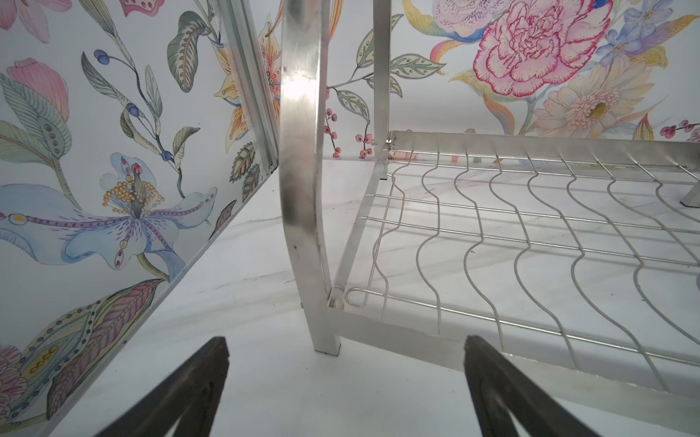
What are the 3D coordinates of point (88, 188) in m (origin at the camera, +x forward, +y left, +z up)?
(0.239, 0.252, 0.021)

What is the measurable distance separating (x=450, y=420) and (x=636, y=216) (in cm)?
32.1

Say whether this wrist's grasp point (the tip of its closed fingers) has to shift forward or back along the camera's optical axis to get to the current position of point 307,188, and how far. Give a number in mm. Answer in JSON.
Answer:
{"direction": "forward", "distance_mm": 27}

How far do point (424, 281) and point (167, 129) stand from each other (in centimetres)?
35.2

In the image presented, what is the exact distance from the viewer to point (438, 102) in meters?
0.420

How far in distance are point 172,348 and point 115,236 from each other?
0.466ft

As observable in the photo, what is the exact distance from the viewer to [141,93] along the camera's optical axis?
27.9cm

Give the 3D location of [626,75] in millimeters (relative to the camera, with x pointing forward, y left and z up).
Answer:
(350, -401, 182)

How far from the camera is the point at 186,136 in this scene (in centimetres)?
33.9

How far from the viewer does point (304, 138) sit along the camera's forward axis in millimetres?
115

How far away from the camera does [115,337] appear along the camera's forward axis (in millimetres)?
270

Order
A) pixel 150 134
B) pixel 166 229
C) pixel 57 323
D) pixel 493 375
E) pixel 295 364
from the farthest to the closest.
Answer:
1. pixel 166 229
2. pixel 150 134
3. pixel 57 323
4. pixel 295 364
5. pixel 493 375

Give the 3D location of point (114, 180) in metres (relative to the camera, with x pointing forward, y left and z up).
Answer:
(0.260, 0.246, 0.032)

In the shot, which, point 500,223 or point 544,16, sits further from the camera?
point 544,16

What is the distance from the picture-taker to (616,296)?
0.706 feet

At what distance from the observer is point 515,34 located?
0.351 meters

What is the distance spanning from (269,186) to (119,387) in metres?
0.276

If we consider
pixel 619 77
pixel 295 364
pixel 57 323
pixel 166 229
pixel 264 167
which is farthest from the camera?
pixel 264 167

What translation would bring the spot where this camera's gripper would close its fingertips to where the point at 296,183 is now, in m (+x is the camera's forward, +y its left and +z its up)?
(0.027, 0.024, 0.064)

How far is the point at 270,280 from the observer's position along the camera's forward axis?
0.259 metres

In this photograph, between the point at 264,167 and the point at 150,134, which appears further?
the point at 264,167

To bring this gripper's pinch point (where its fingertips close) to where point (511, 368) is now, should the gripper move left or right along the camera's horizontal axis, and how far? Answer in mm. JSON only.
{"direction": "right", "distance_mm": 52}

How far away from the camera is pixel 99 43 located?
23.7 centimetres

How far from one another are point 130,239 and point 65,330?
0.298ft

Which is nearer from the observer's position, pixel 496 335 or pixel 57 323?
pixel 496 335

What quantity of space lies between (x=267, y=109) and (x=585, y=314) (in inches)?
20.17

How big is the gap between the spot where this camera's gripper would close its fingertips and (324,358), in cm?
11.8
